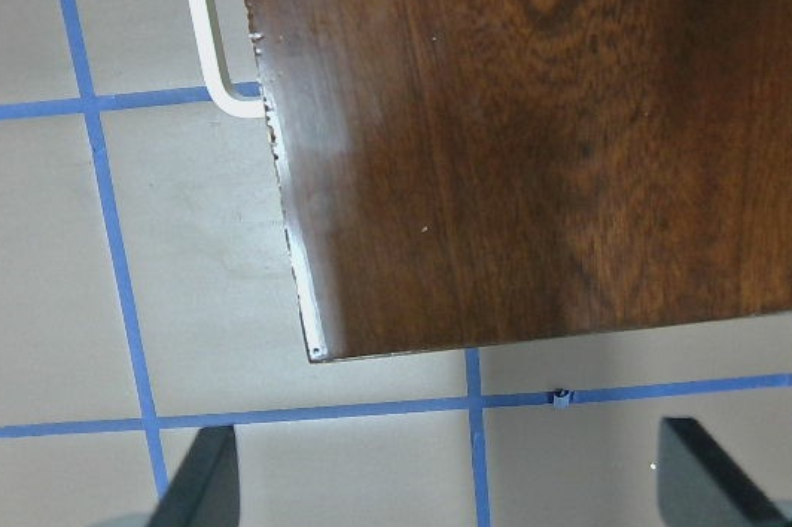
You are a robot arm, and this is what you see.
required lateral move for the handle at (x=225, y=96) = left
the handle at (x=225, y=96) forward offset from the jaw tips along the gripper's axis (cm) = 14.3
